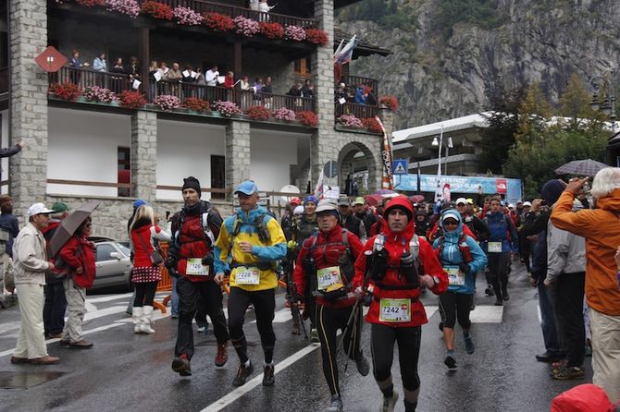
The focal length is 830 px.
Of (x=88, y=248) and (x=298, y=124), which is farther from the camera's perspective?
(x=298, y=124)

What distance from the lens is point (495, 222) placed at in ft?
50.3

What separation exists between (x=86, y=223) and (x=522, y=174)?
43.4m

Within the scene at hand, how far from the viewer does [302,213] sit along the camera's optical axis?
11.6m

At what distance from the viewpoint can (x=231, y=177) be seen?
101 feet

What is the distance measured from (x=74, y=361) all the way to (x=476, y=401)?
4.85 meters

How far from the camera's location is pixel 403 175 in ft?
120

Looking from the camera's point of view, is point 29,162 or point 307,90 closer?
point 29,162

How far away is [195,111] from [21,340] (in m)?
20.6

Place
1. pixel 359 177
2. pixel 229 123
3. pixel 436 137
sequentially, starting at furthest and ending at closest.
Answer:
pixel 436 137 > pixel 359 177 > pixel 229 123

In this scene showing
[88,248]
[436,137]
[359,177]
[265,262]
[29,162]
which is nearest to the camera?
[265,262]

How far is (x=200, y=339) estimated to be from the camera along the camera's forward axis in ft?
36.8

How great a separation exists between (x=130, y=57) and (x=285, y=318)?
1945cm

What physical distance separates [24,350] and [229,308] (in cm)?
316

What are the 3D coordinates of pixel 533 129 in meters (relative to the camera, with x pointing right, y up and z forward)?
(14.46, 4.94, 53.53)

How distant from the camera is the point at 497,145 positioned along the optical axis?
57812 millimetres

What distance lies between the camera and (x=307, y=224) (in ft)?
37.1

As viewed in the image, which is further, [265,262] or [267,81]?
[267,81]

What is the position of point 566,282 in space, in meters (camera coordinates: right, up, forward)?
(2.57, -0.76, 8.27)

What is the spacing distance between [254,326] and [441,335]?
2851 millimetres

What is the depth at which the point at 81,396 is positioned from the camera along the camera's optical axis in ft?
25.8

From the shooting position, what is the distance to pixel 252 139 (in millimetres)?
33812

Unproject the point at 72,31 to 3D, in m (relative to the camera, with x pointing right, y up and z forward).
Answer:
(-8.38, 6.16, 29.22)
